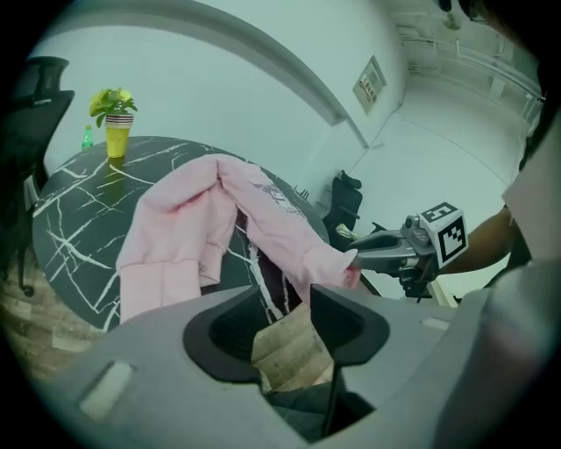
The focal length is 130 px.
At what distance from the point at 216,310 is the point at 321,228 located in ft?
1.222

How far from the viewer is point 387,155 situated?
132.2 cm

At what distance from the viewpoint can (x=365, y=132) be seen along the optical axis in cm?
126.3

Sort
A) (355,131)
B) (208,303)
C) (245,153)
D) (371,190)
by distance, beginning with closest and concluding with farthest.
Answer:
1. (208,303)
2. (245,153)
3. (355,131)
4. (371,190)

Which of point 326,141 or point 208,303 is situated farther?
point 326,141

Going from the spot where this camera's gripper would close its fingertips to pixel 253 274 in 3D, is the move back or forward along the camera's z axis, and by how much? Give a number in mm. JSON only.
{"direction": "forward", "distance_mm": 51}

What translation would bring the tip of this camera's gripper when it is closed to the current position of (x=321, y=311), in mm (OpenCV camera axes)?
(23, 19, -18)

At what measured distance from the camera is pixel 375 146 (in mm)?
1411

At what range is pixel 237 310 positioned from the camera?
70 mm

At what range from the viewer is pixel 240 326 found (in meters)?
0.072

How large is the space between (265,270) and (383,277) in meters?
1.879

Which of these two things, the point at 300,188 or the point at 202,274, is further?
the point at 300,188

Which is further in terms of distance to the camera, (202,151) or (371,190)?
(371,190)

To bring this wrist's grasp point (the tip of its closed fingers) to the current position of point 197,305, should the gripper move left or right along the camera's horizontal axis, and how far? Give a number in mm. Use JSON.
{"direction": "left", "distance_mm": 58}

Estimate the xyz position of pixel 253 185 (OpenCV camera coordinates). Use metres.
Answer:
(-0.072, -0.088, 0.322)

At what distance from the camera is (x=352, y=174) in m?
1.638

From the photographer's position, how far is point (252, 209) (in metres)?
0.238

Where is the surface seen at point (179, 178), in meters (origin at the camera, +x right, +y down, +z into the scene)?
(-0.201, -0.082, 0.213)

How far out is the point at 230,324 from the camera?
64mm

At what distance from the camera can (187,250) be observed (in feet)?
0.349

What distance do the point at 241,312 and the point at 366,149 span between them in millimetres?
2096

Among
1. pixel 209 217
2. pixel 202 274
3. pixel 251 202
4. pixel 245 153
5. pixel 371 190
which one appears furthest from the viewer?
pixel 371 190

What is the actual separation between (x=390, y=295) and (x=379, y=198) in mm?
1255

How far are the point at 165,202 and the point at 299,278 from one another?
0.202 meters

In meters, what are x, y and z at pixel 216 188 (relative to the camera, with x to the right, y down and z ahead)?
(-0.146, -0.072, 0.269)

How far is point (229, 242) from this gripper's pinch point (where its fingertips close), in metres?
0.107

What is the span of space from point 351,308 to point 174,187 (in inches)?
10.81
